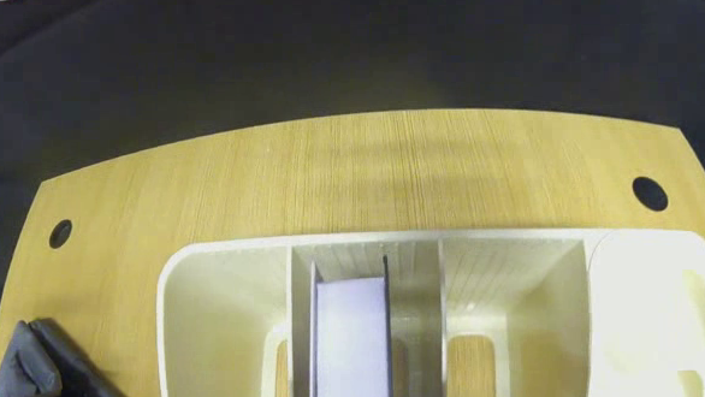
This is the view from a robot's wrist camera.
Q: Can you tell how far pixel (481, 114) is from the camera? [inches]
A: 18.6
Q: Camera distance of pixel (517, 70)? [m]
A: 0.379
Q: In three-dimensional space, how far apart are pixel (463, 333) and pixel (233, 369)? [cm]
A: 20.6
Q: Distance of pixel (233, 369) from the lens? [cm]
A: 27.6
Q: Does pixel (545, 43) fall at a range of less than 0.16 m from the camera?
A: no
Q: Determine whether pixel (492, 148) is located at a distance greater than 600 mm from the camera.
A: no
